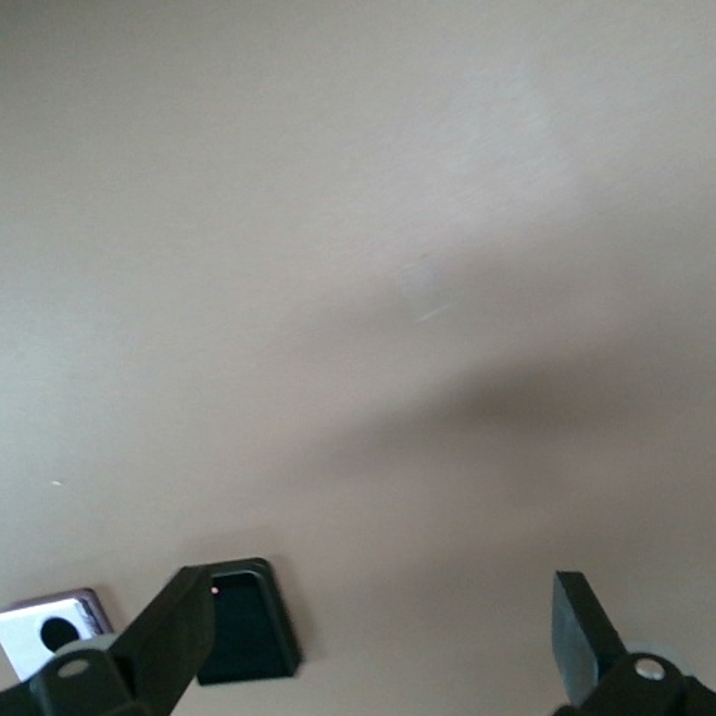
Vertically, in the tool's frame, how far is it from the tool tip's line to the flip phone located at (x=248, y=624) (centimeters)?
down: 12.4
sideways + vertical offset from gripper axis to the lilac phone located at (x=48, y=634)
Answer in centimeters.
left: 24.8, down: 14.4
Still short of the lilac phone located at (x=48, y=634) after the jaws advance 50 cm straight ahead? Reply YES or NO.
NO
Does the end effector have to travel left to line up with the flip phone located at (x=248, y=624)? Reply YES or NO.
YES
